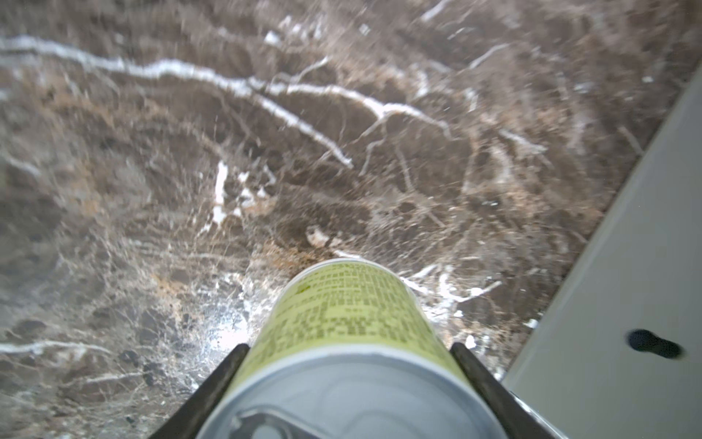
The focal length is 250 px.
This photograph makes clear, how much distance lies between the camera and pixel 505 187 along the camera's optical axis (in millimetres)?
209

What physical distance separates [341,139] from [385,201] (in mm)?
55

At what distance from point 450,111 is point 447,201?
0.224 ft

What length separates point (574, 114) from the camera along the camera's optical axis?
8.78 inches

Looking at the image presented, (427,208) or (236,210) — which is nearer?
(236,210)

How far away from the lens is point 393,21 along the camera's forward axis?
191 millimetres

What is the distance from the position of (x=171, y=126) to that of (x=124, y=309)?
0.375 ft

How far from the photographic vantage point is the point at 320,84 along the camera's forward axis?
0.180m

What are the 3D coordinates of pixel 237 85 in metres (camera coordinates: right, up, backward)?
(-0.076, 0.086, -0.170)

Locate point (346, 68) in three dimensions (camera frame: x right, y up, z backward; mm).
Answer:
(-1, 105, -184)

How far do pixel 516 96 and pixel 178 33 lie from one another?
0.862 ft

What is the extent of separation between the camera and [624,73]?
23.4 cm

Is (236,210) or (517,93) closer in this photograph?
(236,210)

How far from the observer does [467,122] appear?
0.203 m

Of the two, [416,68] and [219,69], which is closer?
[219,69]

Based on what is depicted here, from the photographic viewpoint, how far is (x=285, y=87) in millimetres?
175

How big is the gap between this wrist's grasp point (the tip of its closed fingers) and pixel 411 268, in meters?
0.112

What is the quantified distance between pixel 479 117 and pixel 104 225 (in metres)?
0.281

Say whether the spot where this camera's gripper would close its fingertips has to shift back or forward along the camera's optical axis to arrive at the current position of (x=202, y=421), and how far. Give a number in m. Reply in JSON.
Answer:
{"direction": "back", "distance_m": 0.032}

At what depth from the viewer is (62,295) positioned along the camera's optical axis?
15.1 cm

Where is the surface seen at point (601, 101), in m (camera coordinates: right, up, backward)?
(0.237, 0.103, -0.229)

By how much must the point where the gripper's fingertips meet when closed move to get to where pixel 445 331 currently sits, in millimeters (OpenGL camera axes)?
(79, -34, -104)

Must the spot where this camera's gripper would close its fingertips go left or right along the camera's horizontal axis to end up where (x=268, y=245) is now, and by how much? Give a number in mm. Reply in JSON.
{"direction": "left", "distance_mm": 55}

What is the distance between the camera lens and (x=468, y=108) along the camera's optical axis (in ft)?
0.666

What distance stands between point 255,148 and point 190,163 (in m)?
0.043
